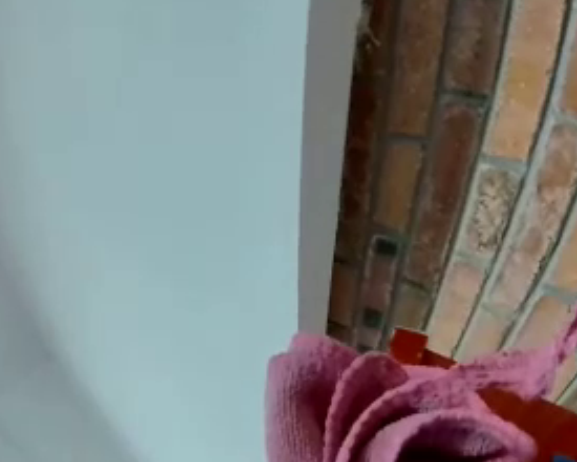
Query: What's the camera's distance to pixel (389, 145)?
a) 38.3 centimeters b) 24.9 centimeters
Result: a) 38.3 centimeters
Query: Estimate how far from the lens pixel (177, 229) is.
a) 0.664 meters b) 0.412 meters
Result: b) 0.412 meters
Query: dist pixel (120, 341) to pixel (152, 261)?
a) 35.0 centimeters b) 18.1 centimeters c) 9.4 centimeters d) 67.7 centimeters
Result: a) 35.0 centimeters
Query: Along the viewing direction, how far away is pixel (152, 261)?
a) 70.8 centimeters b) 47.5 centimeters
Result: b) 47.5 centimeters
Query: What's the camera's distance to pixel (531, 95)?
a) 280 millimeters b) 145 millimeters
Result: a) 280 millimeters
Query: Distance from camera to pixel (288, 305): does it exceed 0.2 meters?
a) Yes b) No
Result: a) Yes
